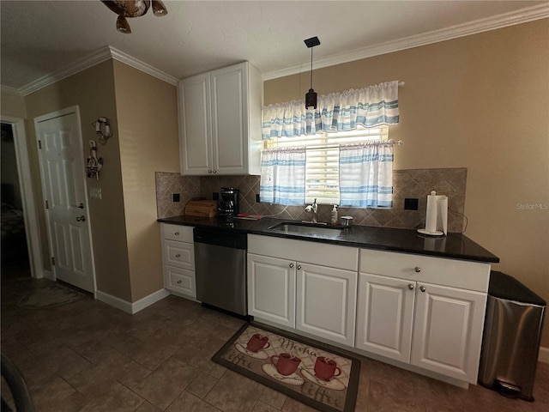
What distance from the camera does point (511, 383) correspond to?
1.37 metres

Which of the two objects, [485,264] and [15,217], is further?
[15,217]

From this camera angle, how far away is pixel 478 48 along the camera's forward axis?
5.43ft

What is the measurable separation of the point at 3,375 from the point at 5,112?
3452mm

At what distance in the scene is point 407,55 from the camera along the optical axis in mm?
1845

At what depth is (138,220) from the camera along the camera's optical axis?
2.23m

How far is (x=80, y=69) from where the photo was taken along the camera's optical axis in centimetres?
219

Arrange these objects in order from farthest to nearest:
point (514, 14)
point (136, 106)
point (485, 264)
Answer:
point (136, 106), point (514, 14), point (485, 264)

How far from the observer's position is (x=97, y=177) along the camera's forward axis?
7.30ft

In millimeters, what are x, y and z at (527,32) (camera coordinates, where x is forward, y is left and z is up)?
(1540, -1734, 1192)

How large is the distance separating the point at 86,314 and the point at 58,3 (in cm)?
252

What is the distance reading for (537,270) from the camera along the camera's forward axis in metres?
1.60

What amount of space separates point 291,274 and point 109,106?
7.25 feet

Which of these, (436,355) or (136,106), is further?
(136,106)

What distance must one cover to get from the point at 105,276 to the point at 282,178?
2.13 meters

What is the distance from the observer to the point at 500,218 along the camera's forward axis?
1663mm

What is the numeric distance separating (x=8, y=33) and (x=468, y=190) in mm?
3707

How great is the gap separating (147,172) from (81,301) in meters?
1.59

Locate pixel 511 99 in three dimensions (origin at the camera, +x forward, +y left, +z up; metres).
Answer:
(1.60, -1.69, 0.76)

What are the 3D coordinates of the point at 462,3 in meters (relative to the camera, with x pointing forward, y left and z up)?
(1.44, -1.21, 1.30)

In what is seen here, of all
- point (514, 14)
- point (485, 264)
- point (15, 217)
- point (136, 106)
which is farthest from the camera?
point (15, 217)

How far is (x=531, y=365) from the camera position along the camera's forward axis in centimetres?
132

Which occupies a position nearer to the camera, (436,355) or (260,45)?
(436,355)
